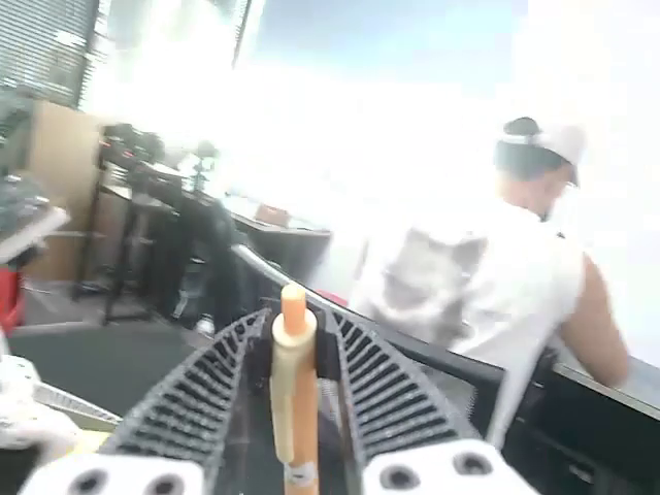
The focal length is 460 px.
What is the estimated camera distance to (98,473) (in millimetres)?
72

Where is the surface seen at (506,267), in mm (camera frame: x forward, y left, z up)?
(745, -268, -32)

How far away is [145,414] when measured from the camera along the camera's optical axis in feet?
0.28

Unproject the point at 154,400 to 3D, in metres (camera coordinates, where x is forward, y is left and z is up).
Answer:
(0.090, 0.035, -0.029)

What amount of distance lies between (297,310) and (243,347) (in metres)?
0.02

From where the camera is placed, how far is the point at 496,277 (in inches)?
29.42

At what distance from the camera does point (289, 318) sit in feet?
0.39

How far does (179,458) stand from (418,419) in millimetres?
43

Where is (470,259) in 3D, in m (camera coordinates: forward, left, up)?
(0.776, -0.220, -0.019)

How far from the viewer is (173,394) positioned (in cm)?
9.2

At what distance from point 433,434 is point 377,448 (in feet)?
0.04

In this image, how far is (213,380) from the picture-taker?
0.10 metres

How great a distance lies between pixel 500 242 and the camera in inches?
30.03

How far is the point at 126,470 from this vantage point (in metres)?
0.07

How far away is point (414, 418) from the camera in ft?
0.29

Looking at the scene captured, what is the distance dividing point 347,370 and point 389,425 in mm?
19
